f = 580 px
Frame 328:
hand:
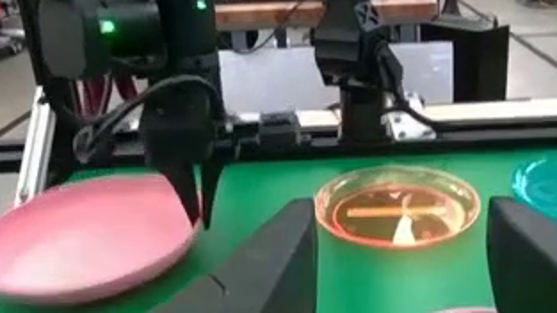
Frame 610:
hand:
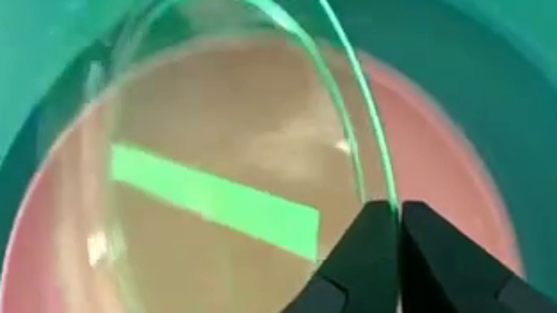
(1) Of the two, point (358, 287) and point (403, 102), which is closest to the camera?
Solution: point (358, 287)
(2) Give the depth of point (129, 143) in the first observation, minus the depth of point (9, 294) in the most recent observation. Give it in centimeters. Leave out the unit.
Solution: 48.1
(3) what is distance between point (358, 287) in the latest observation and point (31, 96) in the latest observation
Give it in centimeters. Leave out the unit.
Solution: 27.9
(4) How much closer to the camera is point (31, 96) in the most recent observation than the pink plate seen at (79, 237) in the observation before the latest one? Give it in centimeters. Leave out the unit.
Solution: 26.5
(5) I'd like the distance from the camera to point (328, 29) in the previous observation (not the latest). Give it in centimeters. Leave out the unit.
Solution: 64.0
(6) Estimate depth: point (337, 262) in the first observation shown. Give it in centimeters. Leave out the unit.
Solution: 50.1
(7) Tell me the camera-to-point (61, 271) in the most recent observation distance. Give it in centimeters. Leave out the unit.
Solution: 25.4
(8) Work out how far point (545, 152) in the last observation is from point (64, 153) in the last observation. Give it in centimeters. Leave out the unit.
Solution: 19.6
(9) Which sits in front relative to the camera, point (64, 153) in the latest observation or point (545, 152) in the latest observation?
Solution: point (545, 152) in the latest observation
